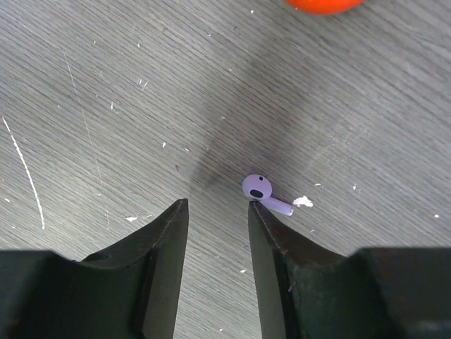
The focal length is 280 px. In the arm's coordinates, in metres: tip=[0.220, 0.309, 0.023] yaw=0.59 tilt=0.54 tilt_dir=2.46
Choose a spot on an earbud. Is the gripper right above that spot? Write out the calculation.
Earbud: pixel (257, 188)
Going straight down, the gripper lands at: (221, 197)
Offset right in the picture ≈ 0.021 m
Offset up in the picture ≈ 0.009 m
Picture right, in the arm's axes = (cos(yaw), sin(yaw)) = (cos(0.59), sin(0.59)) = (0.831, 0.556)
Picture up, in the arm's axes = (-sin(yaw), cos(yaw)) = (-0.556, 0.831)
Move = offset right × picture right + offset up × picture up = 0.021 × (0.831, 0.556) + 0.009 × (-0.556, 0.831) = (0.012, 0.019) m
Goal = tip + move = (0.220, 0.309) + (0.012, 0.019) = (0.232, 0.328) m
Length of the move = √(0.012² + 0.019²) = 0.022 m
Lined up (within 0.02 m)? 0.022 ≥ 0.02, so no
